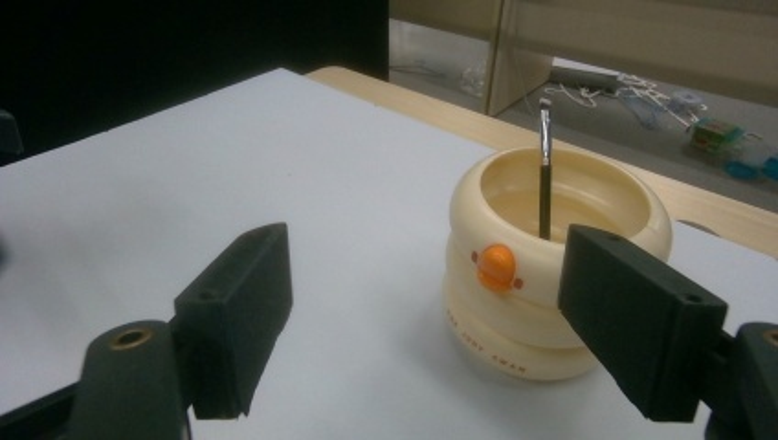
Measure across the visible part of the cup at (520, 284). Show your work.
True size ≈ 12.5 cm
Endpoints: (475, 353), (603, 158)
Size in pixels = sqrt((603 - 475)^2 + (353 - 158)^2) = 233 px
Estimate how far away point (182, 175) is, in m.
0.39
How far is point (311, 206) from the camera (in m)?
0.35
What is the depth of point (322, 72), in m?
0.62
